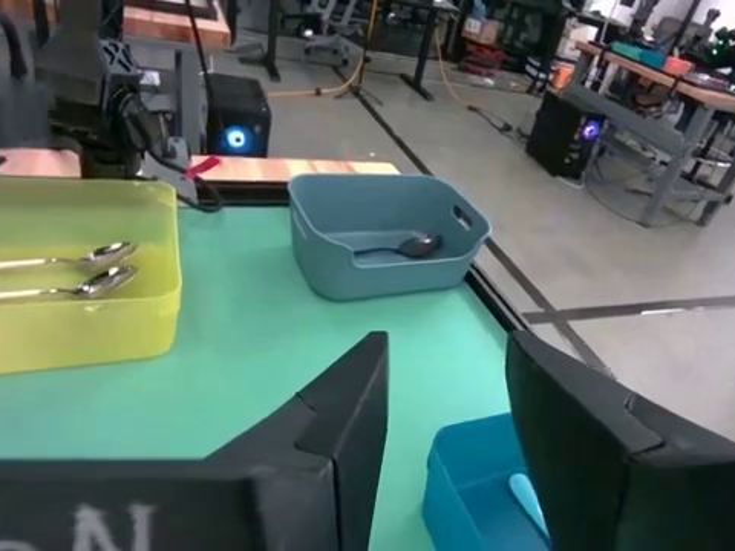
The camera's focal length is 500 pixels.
Depth to the point at [112, 224], please. Round it. -> 20 inches.
What depth would a depth sensor at the camera report for the point at [42, 339]? Round it. -> 15 inches.
What's the z-distance of the point at [457, 45] from the camera? Round it. -> 198 inches.
Say the depth of the point at [357, 328]. Round it. -> 19 inches.
